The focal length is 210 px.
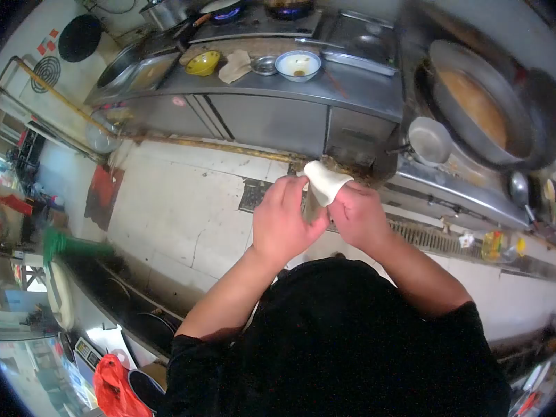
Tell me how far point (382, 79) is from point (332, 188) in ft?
2.73

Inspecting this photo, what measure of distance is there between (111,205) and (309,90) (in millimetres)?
2175

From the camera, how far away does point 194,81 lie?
0.97 meters

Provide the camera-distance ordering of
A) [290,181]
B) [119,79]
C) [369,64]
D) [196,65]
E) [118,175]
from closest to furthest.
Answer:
1. [290,181]
2. [369,64]
3. [196,65]
4. [119,79]
5. [118,175]

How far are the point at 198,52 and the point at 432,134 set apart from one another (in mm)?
1327

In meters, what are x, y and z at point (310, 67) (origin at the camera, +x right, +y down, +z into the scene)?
(0.141, -0.626, 0.791)

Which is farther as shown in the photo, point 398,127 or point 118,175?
point 118,175

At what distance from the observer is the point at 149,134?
1857mm

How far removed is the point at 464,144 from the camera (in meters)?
0.72

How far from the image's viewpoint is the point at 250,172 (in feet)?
5.20

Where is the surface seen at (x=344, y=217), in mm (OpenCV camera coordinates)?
(89, 12, 279)

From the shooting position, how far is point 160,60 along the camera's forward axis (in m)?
1.01

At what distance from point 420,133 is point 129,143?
8.225 feet

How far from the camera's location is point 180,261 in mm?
1534

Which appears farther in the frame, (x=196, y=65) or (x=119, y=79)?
(x=119, y=79)

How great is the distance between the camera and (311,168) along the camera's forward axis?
0.31 m

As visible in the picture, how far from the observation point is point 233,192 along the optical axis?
156.2cm

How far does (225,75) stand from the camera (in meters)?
0.86

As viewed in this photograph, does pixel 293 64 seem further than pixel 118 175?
No

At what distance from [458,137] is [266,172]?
1.27 meters

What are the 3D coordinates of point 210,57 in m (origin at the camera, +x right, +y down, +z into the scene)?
(-0.360, -0.785, 0.875)

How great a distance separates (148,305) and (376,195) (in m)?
1.46

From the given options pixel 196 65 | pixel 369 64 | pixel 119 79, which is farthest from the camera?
pixel 119 79
